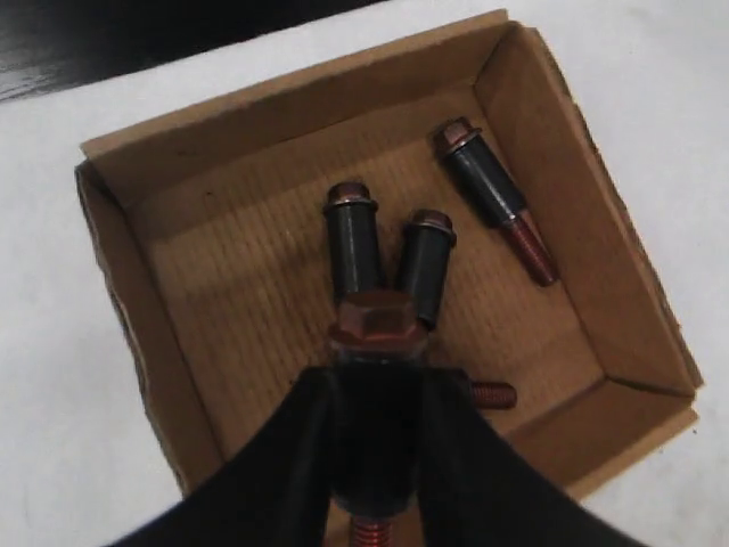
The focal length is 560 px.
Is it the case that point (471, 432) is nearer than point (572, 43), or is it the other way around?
point (471, 432)

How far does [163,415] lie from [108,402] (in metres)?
0.039

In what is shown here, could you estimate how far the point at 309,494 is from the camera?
0.079 meters

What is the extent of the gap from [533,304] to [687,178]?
0.330 ft

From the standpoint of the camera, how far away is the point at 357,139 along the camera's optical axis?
21.7 cm

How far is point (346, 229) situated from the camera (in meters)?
0.195

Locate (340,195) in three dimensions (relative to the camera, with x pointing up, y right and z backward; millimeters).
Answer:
(19, -9, -198)

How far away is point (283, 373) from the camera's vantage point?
197mm

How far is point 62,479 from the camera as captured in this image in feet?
0.579

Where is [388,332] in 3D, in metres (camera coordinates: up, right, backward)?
(-0.015, 0.004, -0.102)

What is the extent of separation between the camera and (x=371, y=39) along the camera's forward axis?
224mm

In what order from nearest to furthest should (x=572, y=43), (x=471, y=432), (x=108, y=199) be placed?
(x=471, y=432) → (x=108, y=199) → (x=572, y=43)

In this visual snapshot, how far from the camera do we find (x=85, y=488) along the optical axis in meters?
0.178

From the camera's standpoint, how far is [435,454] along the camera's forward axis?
0.091 m

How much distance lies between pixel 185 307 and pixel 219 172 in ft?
0.160

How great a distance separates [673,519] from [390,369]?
0.640 feet

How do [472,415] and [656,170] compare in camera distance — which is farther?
[656,170]

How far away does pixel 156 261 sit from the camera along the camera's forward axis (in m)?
0.192

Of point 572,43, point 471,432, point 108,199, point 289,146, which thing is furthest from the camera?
point 572,43

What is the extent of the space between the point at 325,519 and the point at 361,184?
4.87 inches

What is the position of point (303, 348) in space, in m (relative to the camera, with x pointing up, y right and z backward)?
(-0.035, -0.022, -0.200)

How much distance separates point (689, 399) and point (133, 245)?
0.637ft
